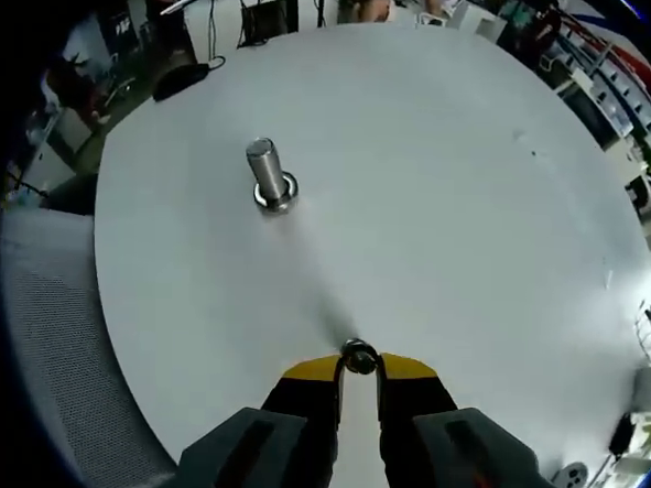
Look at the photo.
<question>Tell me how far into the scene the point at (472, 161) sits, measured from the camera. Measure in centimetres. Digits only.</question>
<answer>20.9</answer>
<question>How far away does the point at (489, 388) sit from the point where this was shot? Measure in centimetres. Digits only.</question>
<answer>13.3</answer>
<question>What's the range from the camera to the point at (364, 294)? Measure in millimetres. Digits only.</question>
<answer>165</answer>
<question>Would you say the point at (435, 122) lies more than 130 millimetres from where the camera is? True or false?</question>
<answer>true</answer>
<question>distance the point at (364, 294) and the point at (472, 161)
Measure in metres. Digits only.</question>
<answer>0.191</answer>
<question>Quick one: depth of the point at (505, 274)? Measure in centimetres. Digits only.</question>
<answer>16.6</answer>
